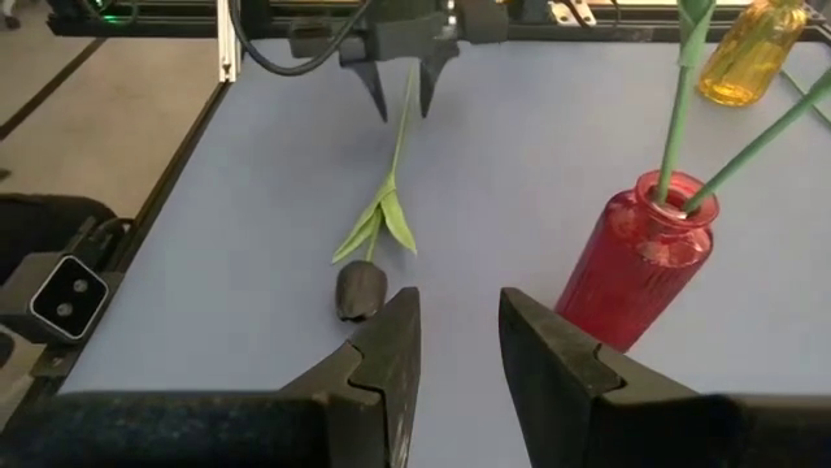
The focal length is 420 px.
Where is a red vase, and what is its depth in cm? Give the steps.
Location: (647, 248)
Edge pixels: (596, 226), (685, 285)
Size in pixels = sqrt((685 - 596)**2 + (285 - 226)**2) = 107 px
Physical size ~ 4.8 cm
Distance from the camera = focal length * physical size / size in pixels = 420 * 4.8 / 107 = 18.8 cm
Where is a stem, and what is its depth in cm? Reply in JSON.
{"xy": [684, 72], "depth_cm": 15.0}
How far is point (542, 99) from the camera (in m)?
0.463
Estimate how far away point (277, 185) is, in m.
0.378
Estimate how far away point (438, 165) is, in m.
0.394
